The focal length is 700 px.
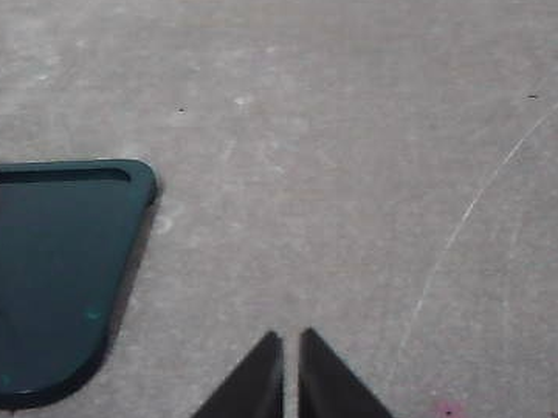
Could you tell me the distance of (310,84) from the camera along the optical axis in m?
0.471

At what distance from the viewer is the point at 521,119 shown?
415mm

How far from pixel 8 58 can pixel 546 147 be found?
0.395 m

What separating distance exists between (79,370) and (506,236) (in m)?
0.197

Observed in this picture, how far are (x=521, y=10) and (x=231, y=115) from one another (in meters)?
0.276

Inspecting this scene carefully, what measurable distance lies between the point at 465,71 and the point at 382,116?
0.087 m

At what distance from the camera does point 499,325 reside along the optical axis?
28.2cm

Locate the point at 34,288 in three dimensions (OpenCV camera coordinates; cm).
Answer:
(-10.7, 3.5, 31.1)

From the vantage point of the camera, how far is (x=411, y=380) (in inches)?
10.31

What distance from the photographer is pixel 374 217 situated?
0.345 metres

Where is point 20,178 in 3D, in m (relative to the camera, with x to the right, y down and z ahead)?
(-0.143, -0.017, 0.389)

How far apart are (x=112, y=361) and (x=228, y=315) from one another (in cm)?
5.0

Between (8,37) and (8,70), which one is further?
(8,37)

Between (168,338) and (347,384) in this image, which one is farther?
(168,338)

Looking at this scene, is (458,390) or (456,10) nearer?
(458,390)

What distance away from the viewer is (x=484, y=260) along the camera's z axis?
1.030 ft

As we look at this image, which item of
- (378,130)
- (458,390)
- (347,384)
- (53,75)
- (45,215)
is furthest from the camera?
(53,75)

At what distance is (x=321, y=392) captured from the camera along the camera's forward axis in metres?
0.098

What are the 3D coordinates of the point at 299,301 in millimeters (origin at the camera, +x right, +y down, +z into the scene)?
(9, 39, 300)

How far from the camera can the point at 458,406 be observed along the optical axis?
0.251 metres

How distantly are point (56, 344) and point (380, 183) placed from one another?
0.591ft

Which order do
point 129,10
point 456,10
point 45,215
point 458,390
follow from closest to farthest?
point 458,390 < point 45,215 < point 456,10 < point 129,10

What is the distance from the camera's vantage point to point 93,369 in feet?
0.899
